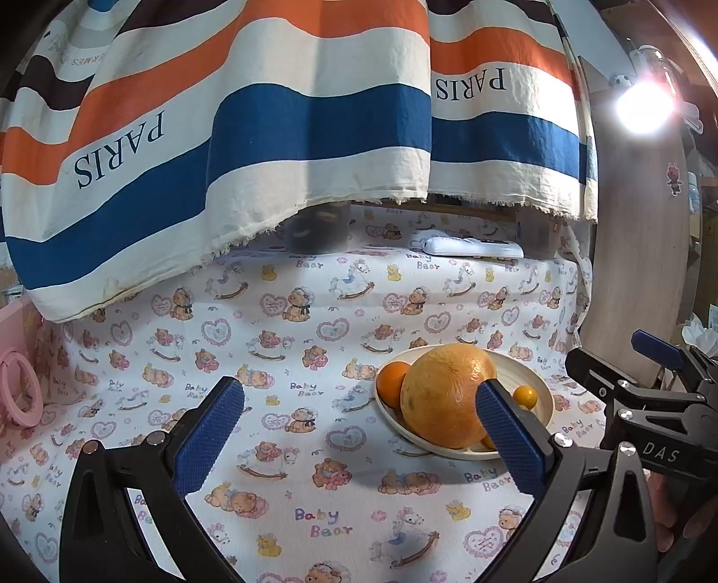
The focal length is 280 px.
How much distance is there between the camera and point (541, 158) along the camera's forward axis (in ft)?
0.785

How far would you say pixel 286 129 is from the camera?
0.179 m

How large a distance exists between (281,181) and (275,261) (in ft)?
0.358

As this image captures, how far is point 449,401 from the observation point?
0.171 m

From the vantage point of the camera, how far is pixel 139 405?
222 mm

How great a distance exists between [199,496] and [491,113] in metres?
0.479

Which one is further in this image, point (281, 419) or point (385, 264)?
point (385, 264)

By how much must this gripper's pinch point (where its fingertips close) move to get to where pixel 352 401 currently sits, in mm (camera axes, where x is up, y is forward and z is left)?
(-74, 149, 5)

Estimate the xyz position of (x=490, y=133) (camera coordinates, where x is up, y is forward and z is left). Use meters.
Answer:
(0.200, 0.260, -0.160)

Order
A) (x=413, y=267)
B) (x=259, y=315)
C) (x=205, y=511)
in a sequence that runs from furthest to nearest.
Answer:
(x=413, y=267)
(x=259, y=315)
(x=205, y=511)

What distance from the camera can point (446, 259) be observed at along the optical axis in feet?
1.032

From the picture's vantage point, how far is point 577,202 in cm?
27.1

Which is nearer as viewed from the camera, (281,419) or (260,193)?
(260,193)

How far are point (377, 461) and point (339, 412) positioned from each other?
7.4 centimetres

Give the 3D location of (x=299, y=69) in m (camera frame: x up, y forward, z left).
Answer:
(0.199, 0.173, 0.051)

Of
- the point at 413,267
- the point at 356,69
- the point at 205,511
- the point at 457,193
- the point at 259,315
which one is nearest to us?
the point at 205,511

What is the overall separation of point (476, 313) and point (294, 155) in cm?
29.0

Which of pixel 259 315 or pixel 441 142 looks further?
pixel 441 142

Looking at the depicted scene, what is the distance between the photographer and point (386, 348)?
33.9 centimetres

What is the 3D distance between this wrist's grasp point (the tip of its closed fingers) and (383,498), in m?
0.117

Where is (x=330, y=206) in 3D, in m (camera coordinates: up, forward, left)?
(0.103, 0.292, 0.031)

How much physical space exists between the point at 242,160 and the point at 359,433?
0.797ft

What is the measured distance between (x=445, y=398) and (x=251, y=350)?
214 millimetres

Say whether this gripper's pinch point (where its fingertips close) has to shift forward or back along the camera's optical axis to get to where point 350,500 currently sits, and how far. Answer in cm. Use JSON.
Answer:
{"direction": "forward", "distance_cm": 3.0}

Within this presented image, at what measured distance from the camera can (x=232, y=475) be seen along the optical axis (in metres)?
0.170

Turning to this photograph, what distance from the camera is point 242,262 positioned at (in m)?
0.272

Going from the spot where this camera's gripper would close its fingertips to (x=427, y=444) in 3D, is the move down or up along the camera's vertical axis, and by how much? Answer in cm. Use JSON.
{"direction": "down", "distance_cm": 7.5}
